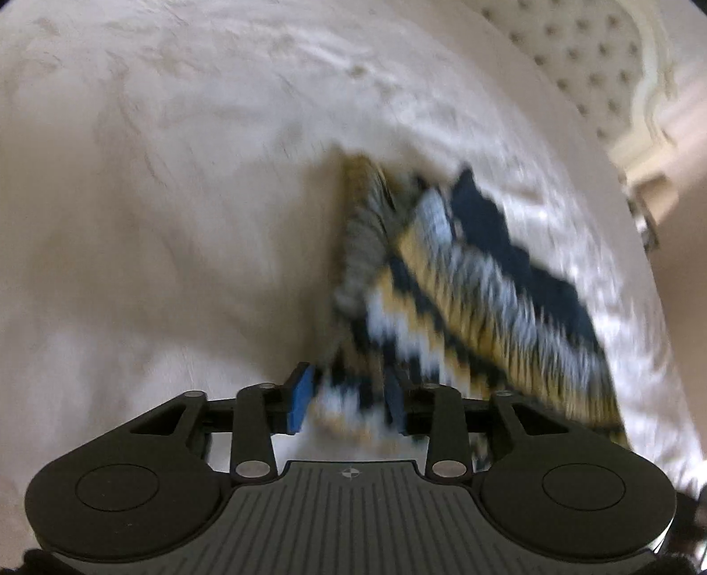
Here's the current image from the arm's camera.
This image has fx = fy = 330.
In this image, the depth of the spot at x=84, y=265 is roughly 11.8 centimeters.
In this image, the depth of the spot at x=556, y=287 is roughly 33.6 centimeters.
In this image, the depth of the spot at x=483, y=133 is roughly 44.9 centimeters.
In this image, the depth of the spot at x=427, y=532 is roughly 4.3 centimeters.
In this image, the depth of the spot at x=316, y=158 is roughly 23.1 centimeters.
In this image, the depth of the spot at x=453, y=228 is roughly 25.9 centimeters.
